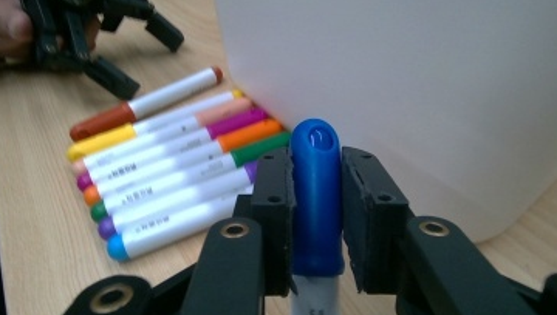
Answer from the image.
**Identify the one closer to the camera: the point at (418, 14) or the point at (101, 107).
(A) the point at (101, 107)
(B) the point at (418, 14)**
B

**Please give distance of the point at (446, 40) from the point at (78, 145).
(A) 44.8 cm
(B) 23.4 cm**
B

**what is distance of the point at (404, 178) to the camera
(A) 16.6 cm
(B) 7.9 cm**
A

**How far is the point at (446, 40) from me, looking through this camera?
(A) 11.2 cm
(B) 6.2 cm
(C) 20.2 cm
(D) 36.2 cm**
A

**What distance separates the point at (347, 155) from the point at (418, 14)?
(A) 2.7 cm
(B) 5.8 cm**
B

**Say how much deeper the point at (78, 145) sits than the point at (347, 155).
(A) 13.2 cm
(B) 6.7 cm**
A

